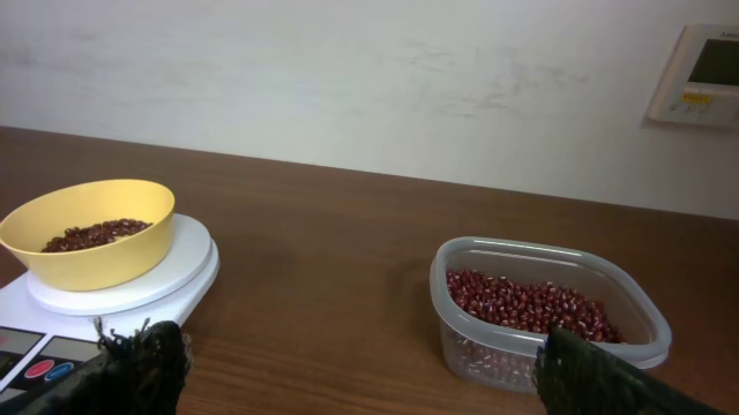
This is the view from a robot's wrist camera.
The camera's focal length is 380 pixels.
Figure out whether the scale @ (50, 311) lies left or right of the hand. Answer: left
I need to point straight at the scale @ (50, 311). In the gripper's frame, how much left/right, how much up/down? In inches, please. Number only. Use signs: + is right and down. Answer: -9.6, 4.8
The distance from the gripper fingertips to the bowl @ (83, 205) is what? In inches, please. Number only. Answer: 14.2
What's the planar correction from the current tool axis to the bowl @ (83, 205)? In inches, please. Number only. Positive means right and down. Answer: -10.3, 2.7
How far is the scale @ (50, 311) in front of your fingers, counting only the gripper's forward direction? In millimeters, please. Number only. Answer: 153
